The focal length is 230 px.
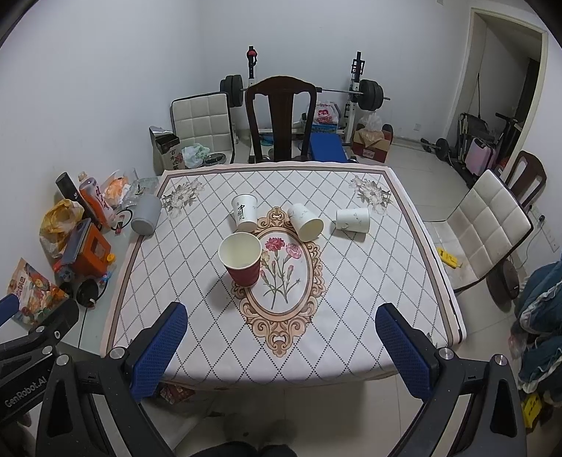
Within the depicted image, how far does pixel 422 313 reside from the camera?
443 millimetres

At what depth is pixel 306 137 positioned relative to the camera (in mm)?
1371

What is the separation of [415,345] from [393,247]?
562mm

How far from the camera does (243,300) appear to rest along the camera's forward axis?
48.2 centimetres

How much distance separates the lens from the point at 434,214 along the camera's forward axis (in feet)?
5.527

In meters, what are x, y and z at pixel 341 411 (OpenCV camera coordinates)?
(0.298, 0.880, 0.807)

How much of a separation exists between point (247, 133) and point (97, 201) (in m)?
2.081

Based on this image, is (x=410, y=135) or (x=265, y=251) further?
(x=410, y=135)

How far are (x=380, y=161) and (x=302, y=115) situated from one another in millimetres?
949

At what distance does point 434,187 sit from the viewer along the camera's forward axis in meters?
1.946

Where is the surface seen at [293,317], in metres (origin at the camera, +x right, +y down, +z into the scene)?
(0.026, 0.188, 0.455)

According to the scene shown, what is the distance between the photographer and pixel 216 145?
1445 mm

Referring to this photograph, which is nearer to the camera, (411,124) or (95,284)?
(95,284)

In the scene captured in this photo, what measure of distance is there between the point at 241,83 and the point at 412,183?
6.194 ft

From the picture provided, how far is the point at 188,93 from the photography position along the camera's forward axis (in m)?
1.509

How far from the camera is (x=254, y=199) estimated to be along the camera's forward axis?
24.09 inches

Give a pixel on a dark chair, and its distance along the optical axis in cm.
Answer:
(281,122), 126.8 cm

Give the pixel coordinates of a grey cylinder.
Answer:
[146, 218]

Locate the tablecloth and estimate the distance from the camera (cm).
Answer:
(356,284), 50.5 cm

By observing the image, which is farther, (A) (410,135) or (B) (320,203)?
(A) (410,135)

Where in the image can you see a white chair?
(485, 229)

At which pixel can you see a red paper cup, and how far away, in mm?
(242, 259), 453 mm
